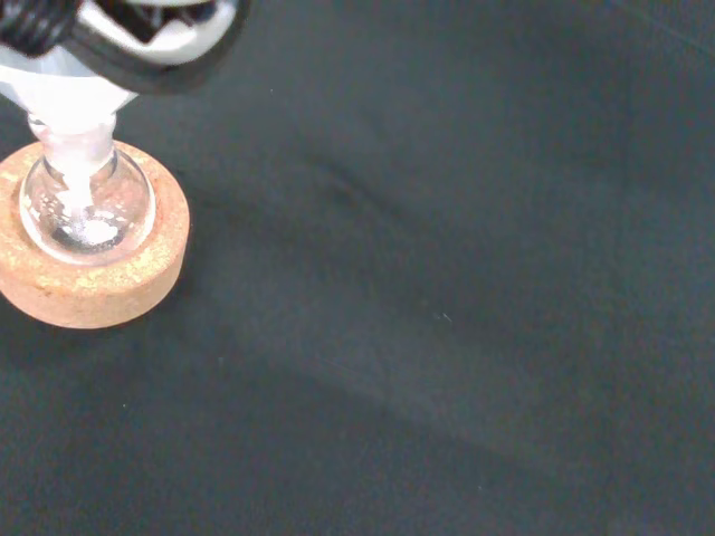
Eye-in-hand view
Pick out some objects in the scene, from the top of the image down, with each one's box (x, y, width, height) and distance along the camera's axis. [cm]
white plastic funnel: [0, 46, 136, 87]; 18.1 cm
round cork ring: [0, 142, 190, 187]; 25.9 cm

